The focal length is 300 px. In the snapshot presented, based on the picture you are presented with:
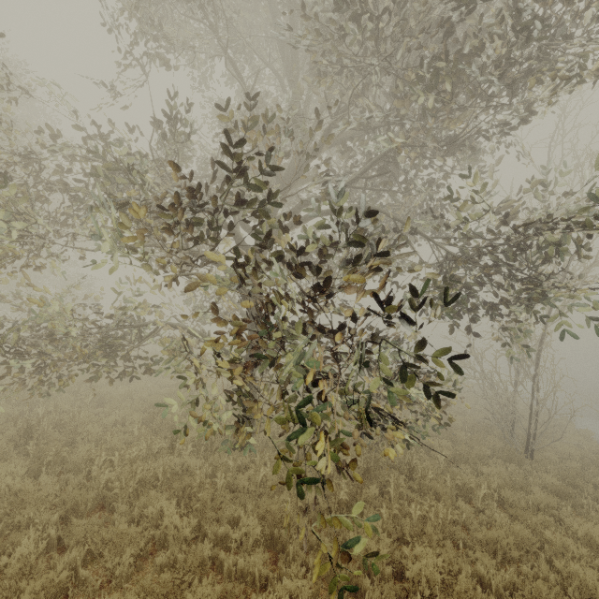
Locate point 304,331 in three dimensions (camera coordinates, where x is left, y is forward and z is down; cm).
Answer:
(-6, 346, 37)

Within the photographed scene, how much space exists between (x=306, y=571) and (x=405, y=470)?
13.1 ft

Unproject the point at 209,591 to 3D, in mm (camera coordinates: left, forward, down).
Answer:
(1109, 3678, 3592)

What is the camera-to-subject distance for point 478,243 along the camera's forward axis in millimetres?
7121

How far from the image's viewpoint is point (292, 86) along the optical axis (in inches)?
341

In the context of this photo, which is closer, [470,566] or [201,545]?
[201,545]

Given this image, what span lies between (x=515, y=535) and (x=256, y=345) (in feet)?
21.2

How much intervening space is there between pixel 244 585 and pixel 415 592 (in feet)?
8.34

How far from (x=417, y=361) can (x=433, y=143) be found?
4.68 meters

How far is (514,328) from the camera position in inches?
265

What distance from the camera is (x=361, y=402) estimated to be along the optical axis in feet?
8.19

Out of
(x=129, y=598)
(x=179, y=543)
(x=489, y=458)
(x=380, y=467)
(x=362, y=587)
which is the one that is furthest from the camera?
(x=489, y=458)

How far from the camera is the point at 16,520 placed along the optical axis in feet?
14.9

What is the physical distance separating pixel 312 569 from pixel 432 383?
394 centimetres

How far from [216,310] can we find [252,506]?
178 inches

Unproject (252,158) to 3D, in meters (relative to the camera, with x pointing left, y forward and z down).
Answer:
(0.48, 3.06, -1.44)

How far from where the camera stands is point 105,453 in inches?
257

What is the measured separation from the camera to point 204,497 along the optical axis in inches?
209

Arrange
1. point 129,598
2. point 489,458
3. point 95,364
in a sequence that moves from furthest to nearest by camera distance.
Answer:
point 489,458 → point 95,364 → point 129,598

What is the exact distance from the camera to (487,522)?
22.0 ft

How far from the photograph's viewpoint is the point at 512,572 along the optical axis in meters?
4.93

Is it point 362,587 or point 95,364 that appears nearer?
point 362,587

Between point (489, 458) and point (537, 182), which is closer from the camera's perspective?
point (537, 182)
